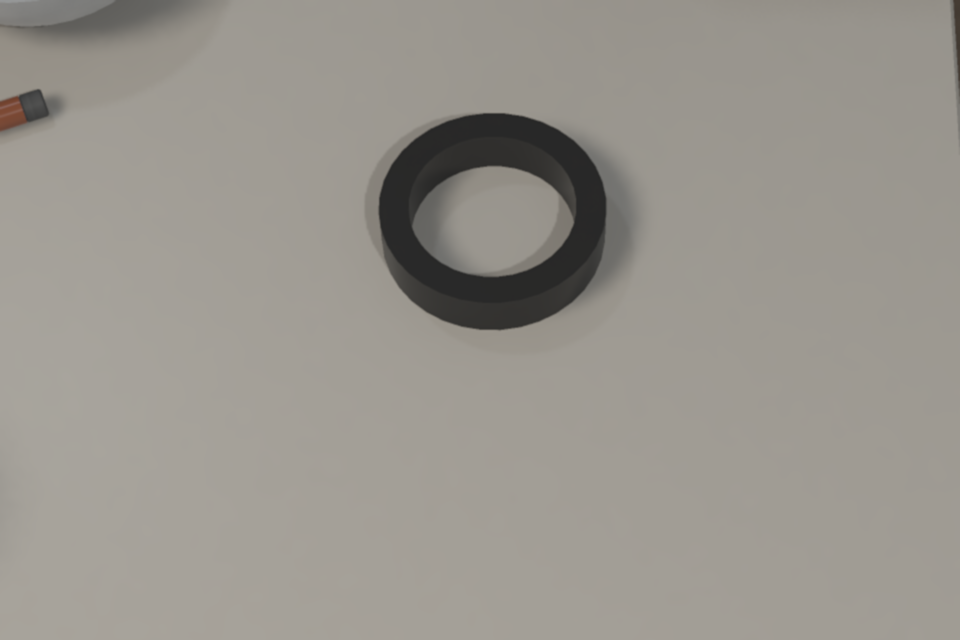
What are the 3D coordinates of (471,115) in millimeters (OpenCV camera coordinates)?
(-4, -95, 913)

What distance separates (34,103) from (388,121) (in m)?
0.169

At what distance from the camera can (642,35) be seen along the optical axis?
3.166ft

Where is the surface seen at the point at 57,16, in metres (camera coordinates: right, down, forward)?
(-0.201, -0.144, 0.933)

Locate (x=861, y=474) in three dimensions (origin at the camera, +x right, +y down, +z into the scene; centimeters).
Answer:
(16.4, 6.6, 84.2)

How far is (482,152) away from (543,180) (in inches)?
1.26

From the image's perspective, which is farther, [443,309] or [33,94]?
[33,94]

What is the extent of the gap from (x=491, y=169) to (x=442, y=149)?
0.109 feet

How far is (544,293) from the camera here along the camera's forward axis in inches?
34.04

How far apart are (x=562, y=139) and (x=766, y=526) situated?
0.204 m

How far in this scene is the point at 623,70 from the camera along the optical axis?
954mm

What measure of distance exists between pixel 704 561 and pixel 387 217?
210 mm

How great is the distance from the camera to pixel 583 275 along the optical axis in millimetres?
879

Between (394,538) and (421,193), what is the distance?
172mm

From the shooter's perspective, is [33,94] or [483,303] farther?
[33,94]

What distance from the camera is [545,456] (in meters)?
0.850

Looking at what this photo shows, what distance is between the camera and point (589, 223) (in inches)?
34.69

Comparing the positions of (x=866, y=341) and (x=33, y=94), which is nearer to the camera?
(x=866, y=341)

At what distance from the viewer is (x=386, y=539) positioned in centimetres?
83.1

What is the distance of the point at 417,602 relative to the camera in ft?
2.679

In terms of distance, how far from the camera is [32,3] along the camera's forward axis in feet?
3.002
